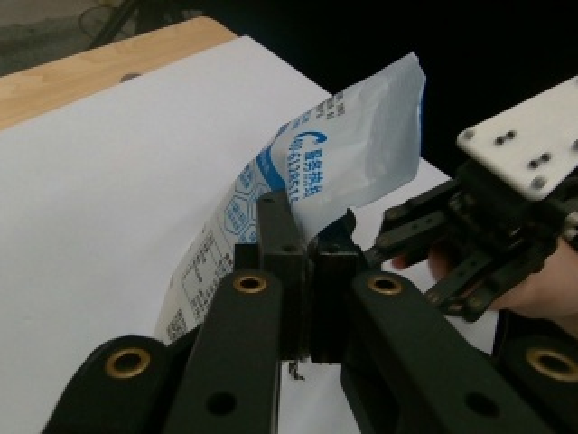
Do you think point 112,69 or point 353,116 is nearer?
point 353,116

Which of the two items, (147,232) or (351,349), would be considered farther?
(147,232)

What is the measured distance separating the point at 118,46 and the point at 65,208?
1.005 ft

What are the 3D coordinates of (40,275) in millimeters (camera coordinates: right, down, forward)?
(-187, 44, 277)

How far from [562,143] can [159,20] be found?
1.719m

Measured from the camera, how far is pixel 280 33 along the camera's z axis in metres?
0.770

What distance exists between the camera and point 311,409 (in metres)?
0.306

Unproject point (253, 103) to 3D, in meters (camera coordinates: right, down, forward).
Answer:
(-0.049, -0.153, 0.529)

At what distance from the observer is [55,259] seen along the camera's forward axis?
28.9 cm

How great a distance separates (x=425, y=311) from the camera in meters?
0.068

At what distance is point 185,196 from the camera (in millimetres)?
382

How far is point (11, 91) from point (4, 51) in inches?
49.13

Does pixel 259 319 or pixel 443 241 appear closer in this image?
pixel 259 319

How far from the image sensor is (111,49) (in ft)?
1.663

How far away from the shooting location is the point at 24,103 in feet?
1.290

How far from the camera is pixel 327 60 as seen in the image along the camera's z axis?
756 mm

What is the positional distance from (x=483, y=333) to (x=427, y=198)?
0.812ft

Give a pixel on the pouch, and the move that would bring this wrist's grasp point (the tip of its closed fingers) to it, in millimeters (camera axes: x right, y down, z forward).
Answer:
(340, 154), offset (14, -19, -6)
